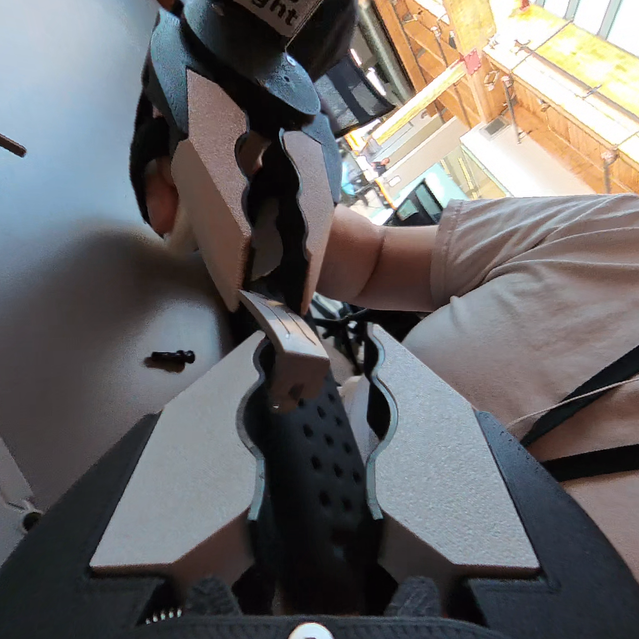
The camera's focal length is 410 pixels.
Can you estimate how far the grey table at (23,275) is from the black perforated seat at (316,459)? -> 168 millimeters
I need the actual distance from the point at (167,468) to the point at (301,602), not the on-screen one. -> 139 millimeters
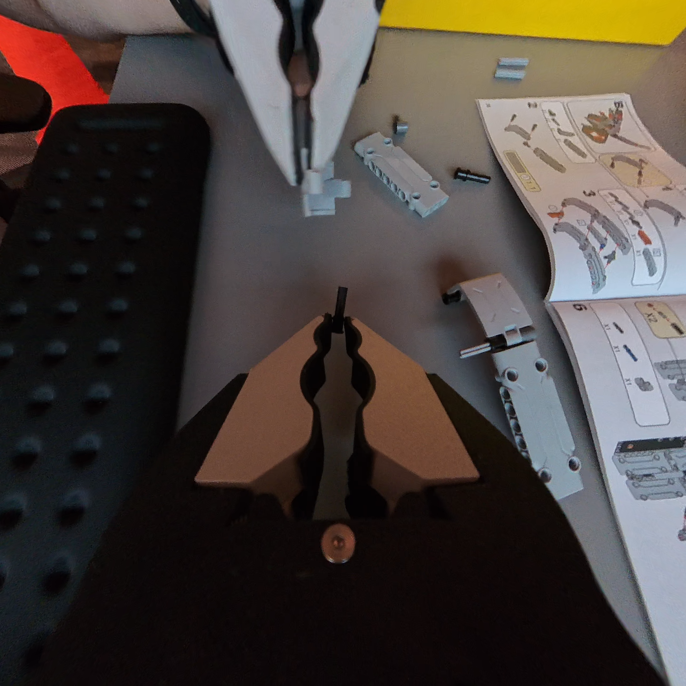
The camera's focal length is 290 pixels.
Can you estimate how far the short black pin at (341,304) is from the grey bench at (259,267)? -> 65 millimeters
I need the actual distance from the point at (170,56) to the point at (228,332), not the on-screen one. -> 251 millimeters
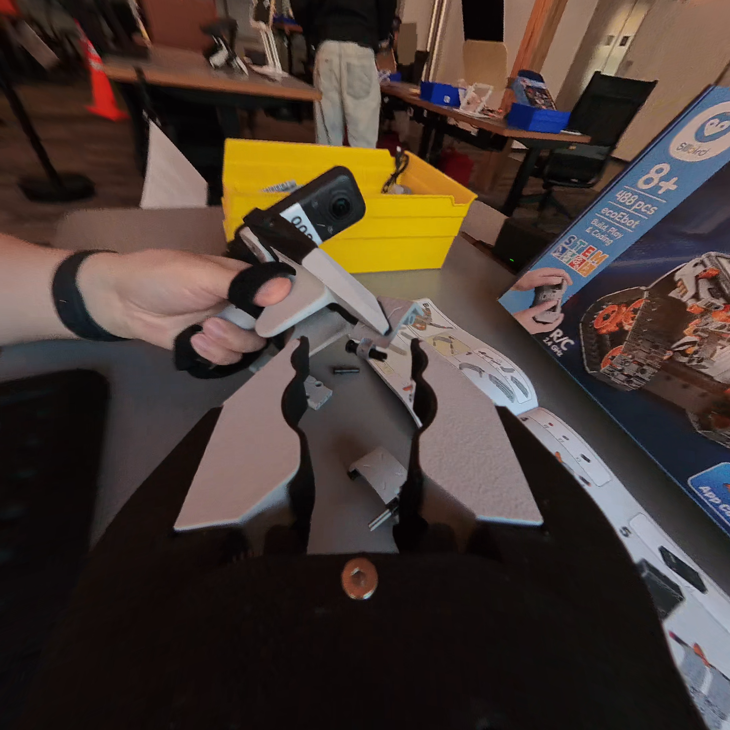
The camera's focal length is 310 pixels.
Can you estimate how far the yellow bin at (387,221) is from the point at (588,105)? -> 2825 millimeters
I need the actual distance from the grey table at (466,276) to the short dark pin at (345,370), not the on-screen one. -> 267 millimeters
